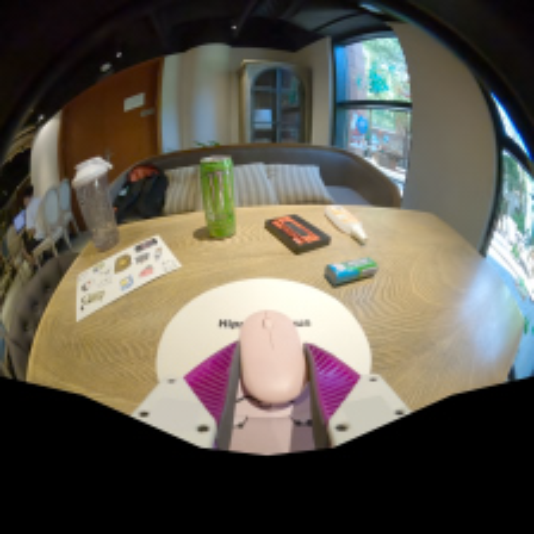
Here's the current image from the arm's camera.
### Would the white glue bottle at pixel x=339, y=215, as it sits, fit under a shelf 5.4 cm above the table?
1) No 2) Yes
2

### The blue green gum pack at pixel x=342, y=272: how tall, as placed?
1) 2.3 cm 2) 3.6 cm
1

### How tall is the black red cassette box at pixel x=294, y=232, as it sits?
1.6 cm.

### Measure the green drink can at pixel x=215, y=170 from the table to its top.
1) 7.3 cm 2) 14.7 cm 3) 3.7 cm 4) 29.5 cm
2

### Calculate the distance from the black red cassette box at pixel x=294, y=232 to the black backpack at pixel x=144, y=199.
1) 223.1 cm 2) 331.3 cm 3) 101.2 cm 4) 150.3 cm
3

